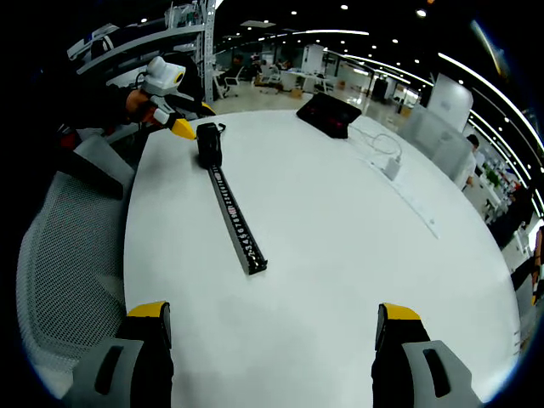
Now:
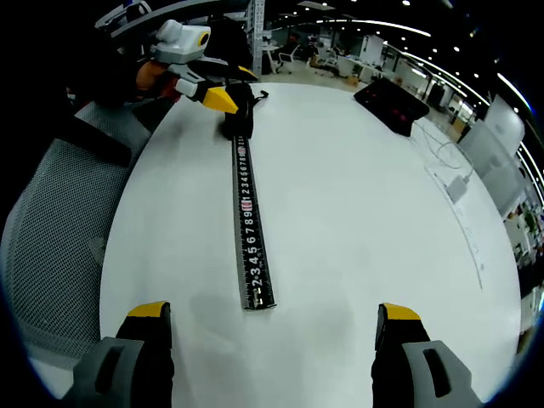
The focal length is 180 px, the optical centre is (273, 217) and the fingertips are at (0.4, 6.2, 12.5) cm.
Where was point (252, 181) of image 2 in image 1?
[231, 196]
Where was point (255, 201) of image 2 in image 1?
[237, 208]
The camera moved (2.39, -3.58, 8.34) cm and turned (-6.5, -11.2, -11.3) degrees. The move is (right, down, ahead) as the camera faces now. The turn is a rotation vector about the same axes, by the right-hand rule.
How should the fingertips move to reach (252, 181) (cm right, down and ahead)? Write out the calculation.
In image 1: (231, 196)
Lens distortion: small
With the camera's turn undone = (231, 196) rotated by (6.5, 11.2, 11.3) degrees = (273, 171)
Parallax in x = 273 - 252 = 21 px
Pixels from centre = 273 - 273 = 0 px
Depth = (focal length · move right - pixels from centre · move ahead) / parallax = (180 · 2.39 - 0 · 8.34) / 21 = (430.2 - 0) / 21 = 430.2 / 21 = 20.5 cm
Right of the camera = (x - centre x) · depth / focal length = (252 - 273) · 20.5 / 180 = -2.4 cm
Down from the camera = (y - centre y) · depth / focal length = (181 - 217) · 20.5 / 180 = -4.1 cm
Offset = (right, down, depth) - fingertips = (-2.4, -4.1, 20.5) - (0.4, 6.2, 12.5) = (-2.8, -10.3, 8.0) cm
Is that point where the fingertips would close? no
